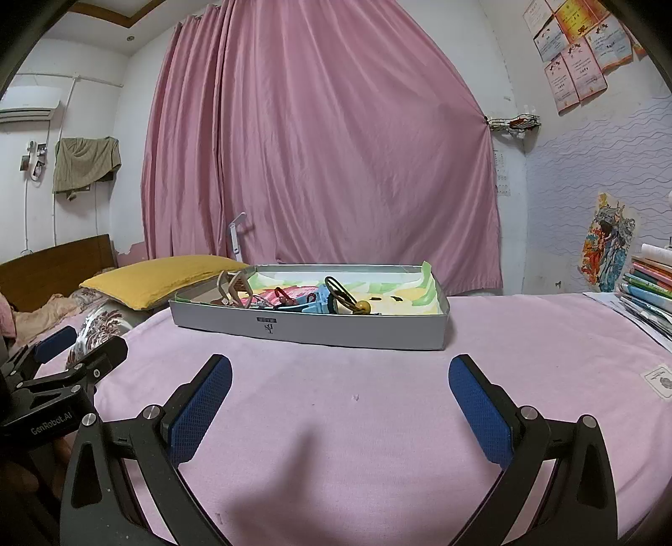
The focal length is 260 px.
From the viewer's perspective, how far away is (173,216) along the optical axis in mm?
1600

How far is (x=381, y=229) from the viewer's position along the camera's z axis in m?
1.350

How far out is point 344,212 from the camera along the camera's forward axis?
1.381 metres

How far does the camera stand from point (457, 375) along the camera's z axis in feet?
0.329

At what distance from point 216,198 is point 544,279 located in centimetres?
200.0

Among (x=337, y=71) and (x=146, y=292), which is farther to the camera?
(x=337, y=71)

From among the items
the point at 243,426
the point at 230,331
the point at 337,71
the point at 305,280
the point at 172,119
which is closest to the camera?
the point at 243,426

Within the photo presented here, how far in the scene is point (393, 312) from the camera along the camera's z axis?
331mm

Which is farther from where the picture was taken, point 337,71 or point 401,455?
point 337,71

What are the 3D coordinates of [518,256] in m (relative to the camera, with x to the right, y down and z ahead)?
(1.080, -0.161, 1.262)

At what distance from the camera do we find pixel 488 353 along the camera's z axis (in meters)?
0.219

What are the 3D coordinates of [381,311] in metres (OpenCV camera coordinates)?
(0.057, 0.037, 0.337)

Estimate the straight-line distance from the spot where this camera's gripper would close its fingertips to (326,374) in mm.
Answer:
94

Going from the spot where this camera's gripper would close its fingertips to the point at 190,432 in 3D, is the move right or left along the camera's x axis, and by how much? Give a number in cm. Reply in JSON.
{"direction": "left", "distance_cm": 5.1}

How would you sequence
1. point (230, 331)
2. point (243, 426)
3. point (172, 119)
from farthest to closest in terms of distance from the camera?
point (172, 119) > point (230, 331) > point (243, 426)

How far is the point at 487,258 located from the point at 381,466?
1.450 m

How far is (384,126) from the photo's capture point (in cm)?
118.5

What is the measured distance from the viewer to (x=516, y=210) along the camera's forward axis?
47.35 inches

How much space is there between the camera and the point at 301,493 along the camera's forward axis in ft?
0.332

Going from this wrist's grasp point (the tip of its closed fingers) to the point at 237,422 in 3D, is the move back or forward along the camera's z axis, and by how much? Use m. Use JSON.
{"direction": "forward", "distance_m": 0.023}

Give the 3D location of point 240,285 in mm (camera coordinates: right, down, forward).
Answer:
(-137, 3, 345)

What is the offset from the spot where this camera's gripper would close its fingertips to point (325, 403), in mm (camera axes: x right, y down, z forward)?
(-10, 52, 47)

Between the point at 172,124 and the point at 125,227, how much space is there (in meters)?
1.115

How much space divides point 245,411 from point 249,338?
124 mm

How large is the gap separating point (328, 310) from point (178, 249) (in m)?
1.863

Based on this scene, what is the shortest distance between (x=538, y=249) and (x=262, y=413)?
1.528 meters

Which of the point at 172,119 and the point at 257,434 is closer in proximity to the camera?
the point at 257,434
